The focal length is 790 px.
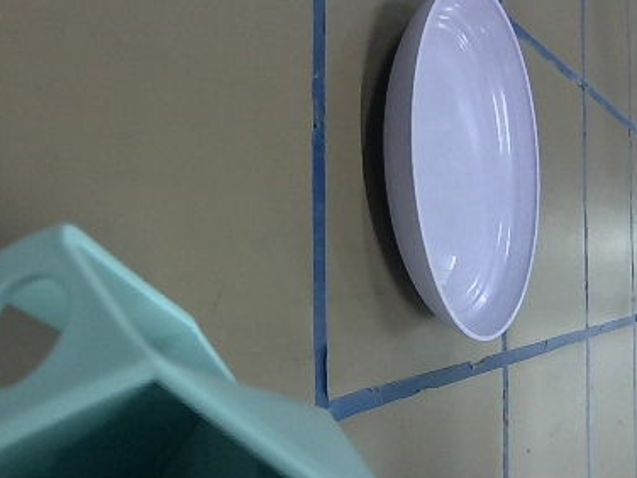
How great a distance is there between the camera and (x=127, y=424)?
142 mm

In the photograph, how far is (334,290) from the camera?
347mm

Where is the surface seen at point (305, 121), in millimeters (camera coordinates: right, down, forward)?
(-5, -49, 331)

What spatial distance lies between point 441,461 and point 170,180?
10.41 inches

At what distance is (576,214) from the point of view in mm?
730

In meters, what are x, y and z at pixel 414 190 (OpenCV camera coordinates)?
(0.043, -0.022, 0.354)

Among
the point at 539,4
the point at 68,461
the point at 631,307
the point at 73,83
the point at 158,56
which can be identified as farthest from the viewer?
the point at 631,307

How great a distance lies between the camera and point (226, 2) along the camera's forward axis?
0.288 meters

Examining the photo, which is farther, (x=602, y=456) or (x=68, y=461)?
(x=602, y=456)

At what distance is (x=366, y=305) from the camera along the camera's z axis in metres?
0.373

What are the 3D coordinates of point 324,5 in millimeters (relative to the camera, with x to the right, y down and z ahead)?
(3, -102, 347)

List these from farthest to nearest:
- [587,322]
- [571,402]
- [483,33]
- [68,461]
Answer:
[587,322] > [571,402] > [483,33] > [68,461]

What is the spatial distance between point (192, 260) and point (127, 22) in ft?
0.259

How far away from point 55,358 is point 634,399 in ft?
3.114

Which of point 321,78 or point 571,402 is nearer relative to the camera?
point 321,78

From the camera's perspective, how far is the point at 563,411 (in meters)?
0.672

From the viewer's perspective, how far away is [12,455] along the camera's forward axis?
122 mm

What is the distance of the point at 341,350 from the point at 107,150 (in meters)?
0.157

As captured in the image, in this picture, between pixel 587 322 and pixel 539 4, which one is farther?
pixel 587 322

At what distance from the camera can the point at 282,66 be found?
317 mm

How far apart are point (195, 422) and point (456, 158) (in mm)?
300

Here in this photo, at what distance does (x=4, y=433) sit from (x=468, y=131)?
39.6cm

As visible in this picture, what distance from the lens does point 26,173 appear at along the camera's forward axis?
0.211m
